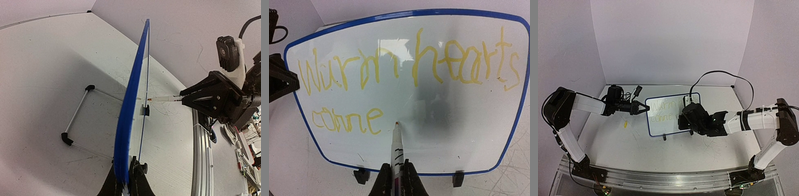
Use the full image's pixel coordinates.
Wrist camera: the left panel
Operator: Say the depth of pixel <48, 70>.
A) 1.079 metres
B) 0.286 metres
C) 0.555 metres
Robot: B
Operator: Give the 3D distance separating pixel <115, 37> and pixel <190, 154>.
A) 0.558 metres
B) 0.315 metres
Robot: A
Operator: I'd like the distance from the camera to pixel <176, 71>.
A) 0.716 metres
B) 1.433 metres
Robot: A
Operator: Let me know the depth of pixel <115, 37>.
A) 0.359 metres
B) 0.995 metres
C) 0.597 metres
Robot: C
Operator: Let me know the depth of pixel <10, 80>.
A) 0.212 metres
B) 0.614 metres
C) 0.361 metres
Robot: A
Operator: How far does the camera sit from pixel <201, 18>?
A) 0.794 metres
B) 0.537 metres
Robot: B
